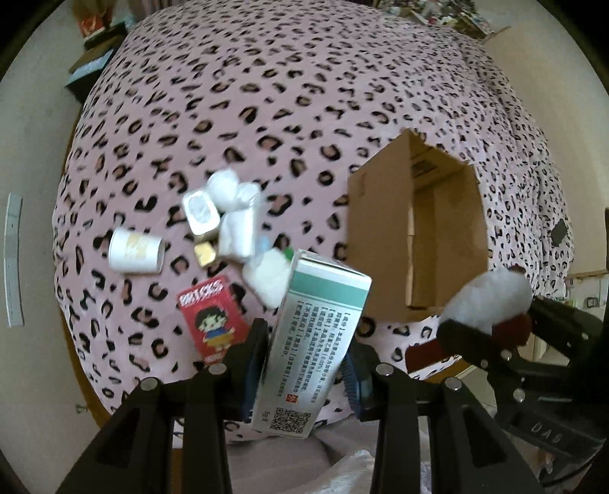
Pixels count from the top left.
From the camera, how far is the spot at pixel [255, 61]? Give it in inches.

14.6

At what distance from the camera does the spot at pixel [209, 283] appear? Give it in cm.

30.0

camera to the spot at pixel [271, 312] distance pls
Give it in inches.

13.3

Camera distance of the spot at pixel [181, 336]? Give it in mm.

321

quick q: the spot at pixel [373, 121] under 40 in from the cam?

Yes.

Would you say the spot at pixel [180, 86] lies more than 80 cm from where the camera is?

No.

